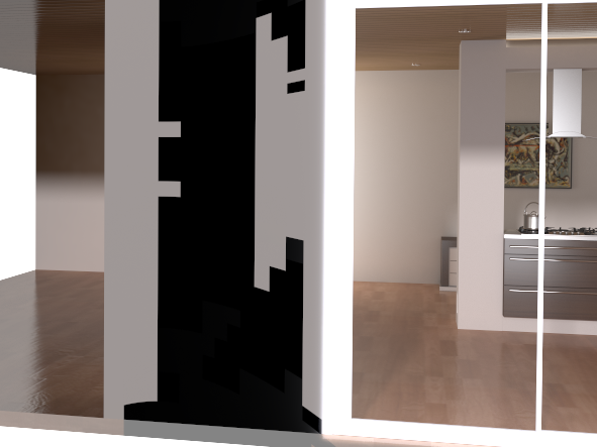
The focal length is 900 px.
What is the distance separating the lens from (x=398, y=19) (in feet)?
23.2

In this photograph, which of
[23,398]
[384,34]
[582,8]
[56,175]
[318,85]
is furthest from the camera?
[56,175]

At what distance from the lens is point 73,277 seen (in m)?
11.5

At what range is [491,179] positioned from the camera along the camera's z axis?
848 centimetres

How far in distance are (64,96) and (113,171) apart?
23.3ft

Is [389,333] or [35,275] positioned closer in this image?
[389,333]

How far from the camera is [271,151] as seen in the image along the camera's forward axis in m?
5.25

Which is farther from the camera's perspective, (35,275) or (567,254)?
(35,275)

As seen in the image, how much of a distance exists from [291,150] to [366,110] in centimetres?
641

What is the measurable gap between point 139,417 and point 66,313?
12.4 ft

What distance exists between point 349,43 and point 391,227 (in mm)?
6551

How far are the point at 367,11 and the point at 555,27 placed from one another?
73.5 inches

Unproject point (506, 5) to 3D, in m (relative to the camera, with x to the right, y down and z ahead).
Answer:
(1.48, -1.55, 6.44)

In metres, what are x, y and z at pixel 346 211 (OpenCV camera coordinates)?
(0.28, -0.07, 5.24)

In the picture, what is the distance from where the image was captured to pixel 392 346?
7777mm

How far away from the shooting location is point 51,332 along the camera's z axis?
316 inches

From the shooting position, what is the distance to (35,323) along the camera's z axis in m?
8.44

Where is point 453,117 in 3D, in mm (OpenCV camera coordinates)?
(1929, -1333, 11363)

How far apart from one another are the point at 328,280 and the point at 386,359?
7.28ft

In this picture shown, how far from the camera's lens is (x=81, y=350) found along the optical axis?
733 centimetres

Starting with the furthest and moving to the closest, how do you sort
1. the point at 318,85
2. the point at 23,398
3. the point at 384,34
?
the point at 384,34, the point at 23,398, the point at 318,85

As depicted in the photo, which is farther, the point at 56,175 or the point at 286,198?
the point at 56,175

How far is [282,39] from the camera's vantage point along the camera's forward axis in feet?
17.0
